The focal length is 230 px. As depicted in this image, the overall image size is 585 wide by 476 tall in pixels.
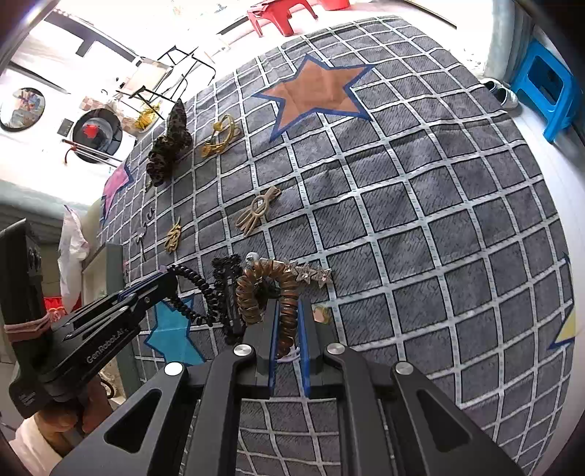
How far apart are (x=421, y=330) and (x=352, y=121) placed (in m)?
0.191

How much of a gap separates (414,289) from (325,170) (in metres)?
0.123

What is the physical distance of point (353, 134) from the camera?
18.1 centimetres

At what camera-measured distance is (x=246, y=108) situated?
248 millimetres

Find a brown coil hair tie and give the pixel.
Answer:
[256,293]

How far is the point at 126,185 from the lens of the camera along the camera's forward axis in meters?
0.372

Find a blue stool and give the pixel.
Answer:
(548,87)

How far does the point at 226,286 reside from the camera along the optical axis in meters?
0.193

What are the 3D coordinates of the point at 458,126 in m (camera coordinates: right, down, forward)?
(0.160, -0.114, 0.139)

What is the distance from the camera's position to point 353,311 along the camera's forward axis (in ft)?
0.528

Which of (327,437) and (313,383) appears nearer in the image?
(313,383)

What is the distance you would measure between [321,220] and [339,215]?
0.015 metres

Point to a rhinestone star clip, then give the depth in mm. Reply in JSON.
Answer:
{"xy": [311, 272], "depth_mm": 175}

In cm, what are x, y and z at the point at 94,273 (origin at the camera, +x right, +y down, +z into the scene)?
(-43.4, 5.2, 36.9)

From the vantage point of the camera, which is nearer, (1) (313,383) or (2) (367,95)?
(1) (313,383)

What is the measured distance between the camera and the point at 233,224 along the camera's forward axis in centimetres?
22.2

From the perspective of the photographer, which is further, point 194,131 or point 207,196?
point 194,131

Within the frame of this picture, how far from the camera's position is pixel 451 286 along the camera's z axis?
0.132 m

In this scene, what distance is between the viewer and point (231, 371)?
6.4cm

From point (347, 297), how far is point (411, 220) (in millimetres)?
78
